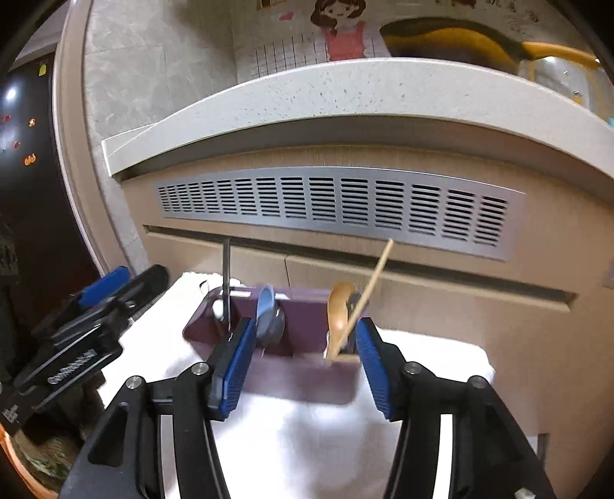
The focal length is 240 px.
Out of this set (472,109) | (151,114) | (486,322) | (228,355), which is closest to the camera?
(228,355)

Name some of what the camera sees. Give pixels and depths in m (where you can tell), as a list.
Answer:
- wooden spoon (340, 307): 0.234 m
- light blue spoon (262, 308): 0.253 m
- leaning wooden stick (365, 296): 0.219 m
- grey metal-handled utensil (226, 284)
- purple utensil holder (284, 346)
- metal vent grille (338, 204): 0.258 m

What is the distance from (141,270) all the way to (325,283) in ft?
1.866

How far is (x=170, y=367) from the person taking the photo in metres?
0.294

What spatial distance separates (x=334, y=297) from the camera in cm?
23.5

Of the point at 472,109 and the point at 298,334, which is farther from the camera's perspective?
the point at 298,334

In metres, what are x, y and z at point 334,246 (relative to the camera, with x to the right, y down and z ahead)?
(0.036, -0.017, 0.291)

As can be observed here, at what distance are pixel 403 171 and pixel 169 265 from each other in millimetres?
575

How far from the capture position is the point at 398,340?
300mm

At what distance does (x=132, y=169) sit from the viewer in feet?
1.353

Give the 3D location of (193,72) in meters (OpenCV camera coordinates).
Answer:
(-0.382, -0.637, 0.546)

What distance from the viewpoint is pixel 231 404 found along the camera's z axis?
0.242 feet

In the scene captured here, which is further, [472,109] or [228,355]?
[472,109]

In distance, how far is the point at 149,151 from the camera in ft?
1.031

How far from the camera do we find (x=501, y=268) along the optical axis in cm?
20.0

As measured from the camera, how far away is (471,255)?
21.3cm

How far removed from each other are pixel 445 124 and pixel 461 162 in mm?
38

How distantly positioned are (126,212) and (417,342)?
28.58 inches
